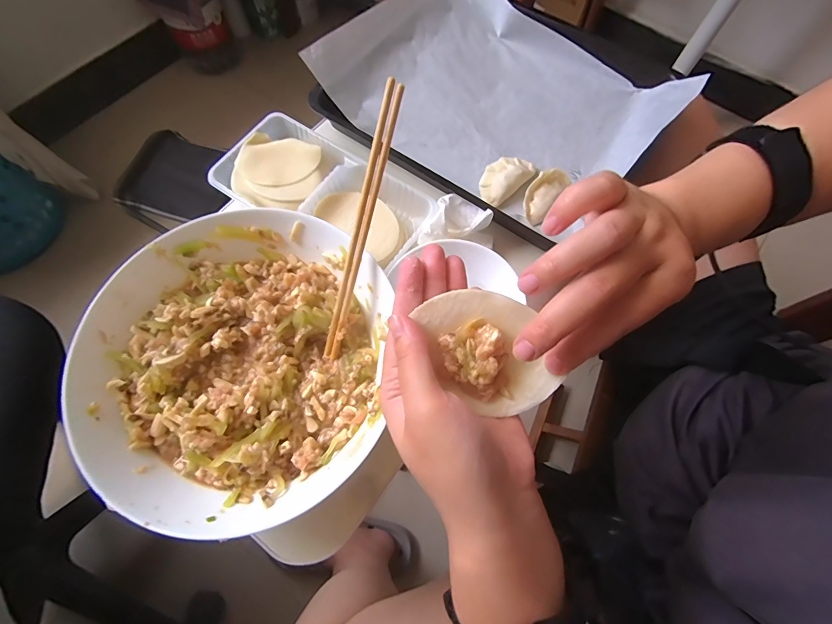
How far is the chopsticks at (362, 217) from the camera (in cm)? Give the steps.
Edge pixels: (396, 81), (332, 360)
Physical size ≈ 19.9 cm
Apparent size = √((396 − 332)² + (360 − 81)²) = 286 px
Focal length ≈ 400 px
Distance from the camera = focal length × physical size ÷ apparent size = 400 × 19.9 ÷ 286 = 27.8 cm
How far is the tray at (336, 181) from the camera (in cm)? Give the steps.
Edge pixels: (225, 155), (416, 243)
Physical size ≈ 20.1 cm
Apparent size = √((416 − 225)² + (243 − 155)²) = 210 px
Distance from the camera = focal length × physical size ÷ apparent size = 400 × 20.1 ÷ 210 = 38.3 cm
